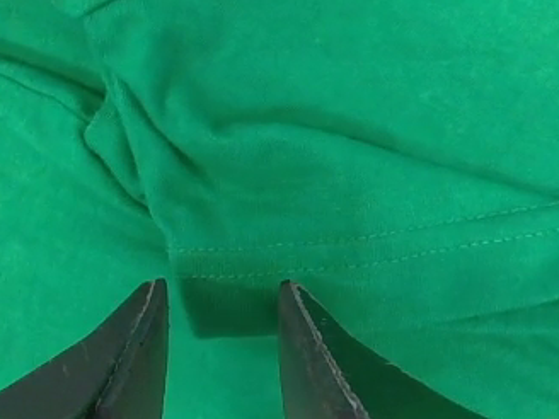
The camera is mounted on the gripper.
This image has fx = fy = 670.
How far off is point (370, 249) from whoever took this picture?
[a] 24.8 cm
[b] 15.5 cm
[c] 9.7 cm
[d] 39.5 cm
b
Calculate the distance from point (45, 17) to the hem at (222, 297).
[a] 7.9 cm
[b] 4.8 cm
a
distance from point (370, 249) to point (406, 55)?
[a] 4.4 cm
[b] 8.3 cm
a
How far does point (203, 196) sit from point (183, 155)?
1.1 cm
